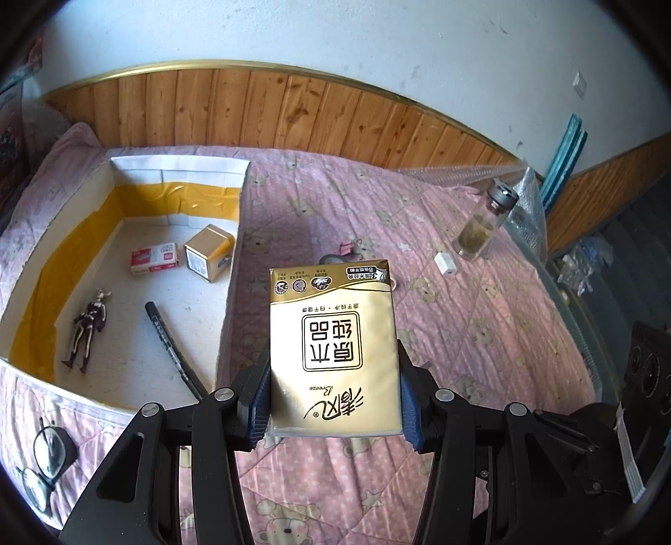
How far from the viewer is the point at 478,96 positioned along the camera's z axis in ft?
1.753

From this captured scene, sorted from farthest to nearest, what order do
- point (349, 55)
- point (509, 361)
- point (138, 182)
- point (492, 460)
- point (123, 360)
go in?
point (349, 55) > point (509, 361) > point (138, 182) > point (123, 360) > point (492, 460)

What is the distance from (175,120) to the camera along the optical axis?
47.3 cm

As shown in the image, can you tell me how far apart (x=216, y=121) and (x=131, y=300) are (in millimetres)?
493

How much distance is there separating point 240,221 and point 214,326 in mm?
126

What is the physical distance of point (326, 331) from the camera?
0.320ft

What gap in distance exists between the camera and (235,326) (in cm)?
28.0

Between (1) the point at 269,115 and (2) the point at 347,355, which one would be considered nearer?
(2) the point at 347,355

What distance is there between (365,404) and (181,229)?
38.1cm

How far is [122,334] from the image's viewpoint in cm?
22.1

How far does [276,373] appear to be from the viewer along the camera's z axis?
94 millimetres

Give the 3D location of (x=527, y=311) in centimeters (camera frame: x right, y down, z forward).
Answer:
(44.9, 7.6, 46.7)

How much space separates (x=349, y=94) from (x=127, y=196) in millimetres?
537

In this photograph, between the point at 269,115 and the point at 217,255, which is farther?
the point at 269,115

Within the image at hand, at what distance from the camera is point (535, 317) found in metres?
0.464

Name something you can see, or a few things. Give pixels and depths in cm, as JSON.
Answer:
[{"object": "black marker", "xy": [167, 339], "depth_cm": 22.9}, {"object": "white box", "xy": [188, 321], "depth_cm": 26.4}, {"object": "gold tin", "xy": [208, 251], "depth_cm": 28.1}, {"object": "red-and-white small carton", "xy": [154, 258], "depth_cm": 28.4}, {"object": "gold tissue pack", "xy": [334, 344], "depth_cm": 9.5}]

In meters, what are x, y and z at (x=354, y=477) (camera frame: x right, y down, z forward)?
(0.022, 0.197, 0.201)

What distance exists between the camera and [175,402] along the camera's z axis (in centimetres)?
20.2
